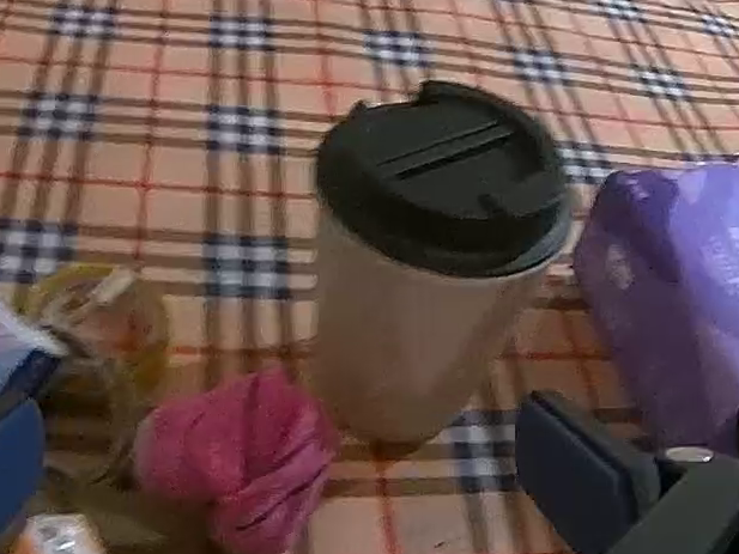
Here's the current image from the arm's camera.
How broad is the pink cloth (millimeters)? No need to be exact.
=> roughly 57 millimeters
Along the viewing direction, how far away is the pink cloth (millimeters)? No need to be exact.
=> roughly 255 millimeters
